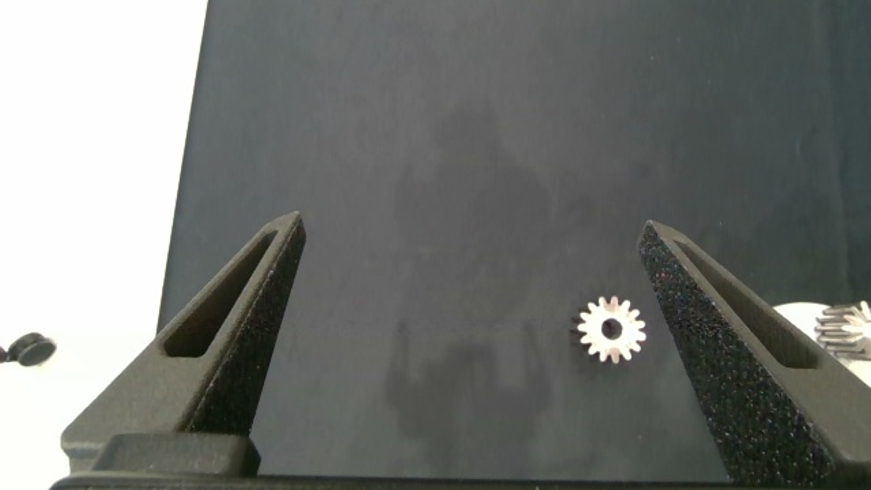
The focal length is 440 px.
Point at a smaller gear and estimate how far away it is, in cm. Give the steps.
Position in the image: (613, 325)
Endpoints: (587, 306), (632, 350)
Size in the image = √((632 - 587)² + (350 - 306)²) = 63 px
Real size ≈ 5.1 cm
Depth = focal length · real size / size in the image = 440 · 5.1 / 63 = 35.6 cm
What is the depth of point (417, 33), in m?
0.447
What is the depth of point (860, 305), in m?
0.341
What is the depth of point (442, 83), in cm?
43.3
